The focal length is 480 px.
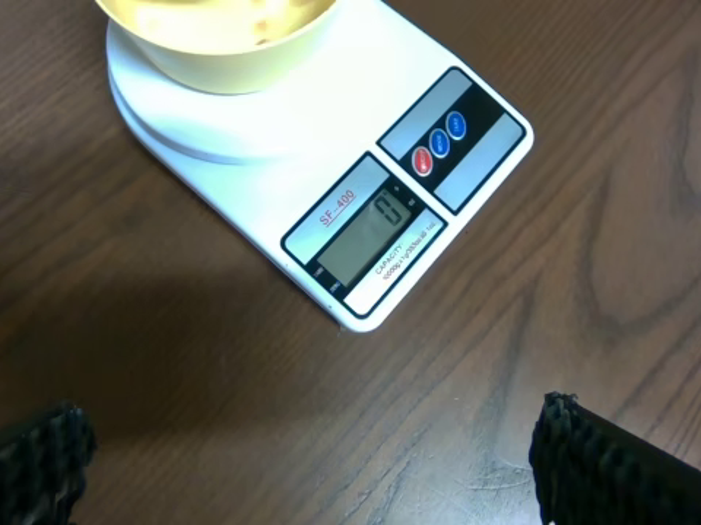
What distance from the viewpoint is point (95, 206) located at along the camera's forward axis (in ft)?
0.788

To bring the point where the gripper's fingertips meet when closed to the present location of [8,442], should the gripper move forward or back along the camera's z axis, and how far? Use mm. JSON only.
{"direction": "back", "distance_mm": 24}

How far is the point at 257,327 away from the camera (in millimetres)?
232

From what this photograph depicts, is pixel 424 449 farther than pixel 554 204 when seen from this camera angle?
No

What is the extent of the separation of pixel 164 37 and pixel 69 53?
0.091 meters

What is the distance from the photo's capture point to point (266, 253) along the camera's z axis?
0.224 meters

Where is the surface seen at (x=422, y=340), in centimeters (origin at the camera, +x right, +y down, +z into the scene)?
(3.5, 3.9, 24.0)

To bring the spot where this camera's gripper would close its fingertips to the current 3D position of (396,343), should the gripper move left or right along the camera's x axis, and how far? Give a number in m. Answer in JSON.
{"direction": "right", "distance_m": 0.030}

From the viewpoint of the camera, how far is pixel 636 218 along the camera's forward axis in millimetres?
273

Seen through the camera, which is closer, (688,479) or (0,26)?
(688,479)

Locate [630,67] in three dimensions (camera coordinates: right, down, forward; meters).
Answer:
(0.171, -0.120, 0.302)

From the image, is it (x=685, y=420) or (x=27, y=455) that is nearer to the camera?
(x=27, y=455)

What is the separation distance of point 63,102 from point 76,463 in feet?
0.768

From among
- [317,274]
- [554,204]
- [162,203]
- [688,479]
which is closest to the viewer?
[688,479]

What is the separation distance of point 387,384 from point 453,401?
0.033 metres

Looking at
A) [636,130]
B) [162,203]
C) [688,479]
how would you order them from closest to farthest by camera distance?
[688,479]
[162,203]
[636,130]

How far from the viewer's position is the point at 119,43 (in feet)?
0.769

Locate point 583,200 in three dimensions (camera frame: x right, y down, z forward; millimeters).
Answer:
(129, -34, 273)

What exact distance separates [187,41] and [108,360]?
15.8 centimetres

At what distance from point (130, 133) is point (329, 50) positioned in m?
0.117

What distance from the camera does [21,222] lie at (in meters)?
0.233

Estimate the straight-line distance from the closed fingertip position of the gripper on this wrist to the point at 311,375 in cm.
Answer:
13.6

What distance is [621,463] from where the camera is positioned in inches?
3.02

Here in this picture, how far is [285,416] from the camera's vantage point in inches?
8.75

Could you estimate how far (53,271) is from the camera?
22.8cm

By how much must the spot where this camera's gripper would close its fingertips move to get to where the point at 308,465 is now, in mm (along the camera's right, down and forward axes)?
(-12, 60, 123)

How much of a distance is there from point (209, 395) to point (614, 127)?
0.272 meters
